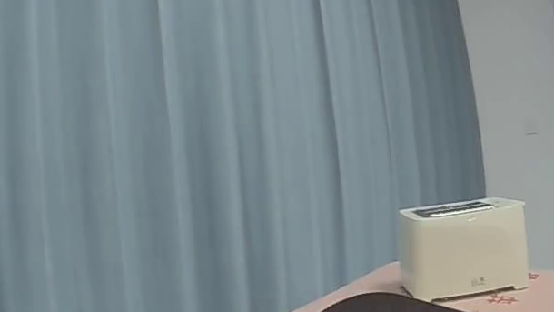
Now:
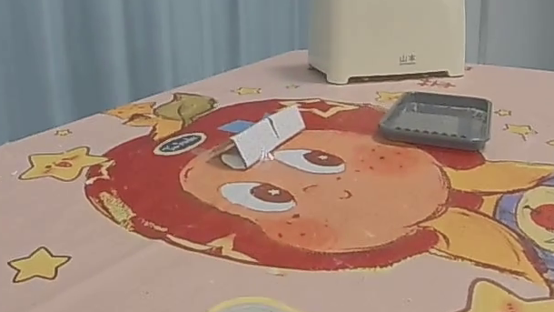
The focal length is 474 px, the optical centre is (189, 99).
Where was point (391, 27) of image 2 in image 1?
[463, 255]
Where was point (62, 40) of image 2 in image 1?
[192, 248]
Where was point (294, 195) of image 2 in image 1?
out of view
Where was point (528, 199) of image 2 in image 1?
out of view
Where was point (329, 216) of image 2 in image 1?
out of view
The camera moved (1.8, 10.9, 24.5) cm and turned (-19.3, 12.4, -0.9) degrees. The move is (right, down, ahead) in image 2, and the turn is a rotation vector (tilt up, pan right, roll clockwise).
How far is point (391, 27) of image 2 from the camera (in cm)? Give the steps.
Same point in image 1: (463, 255)
Lens distortion: too large to triangulate
Depth by eye ≈ 64.8 cm
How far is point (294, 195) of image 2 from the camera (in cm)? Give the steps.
Same point in image 1: out of view, so can't triangulate
Depth by eye ≈ 34.4 cm
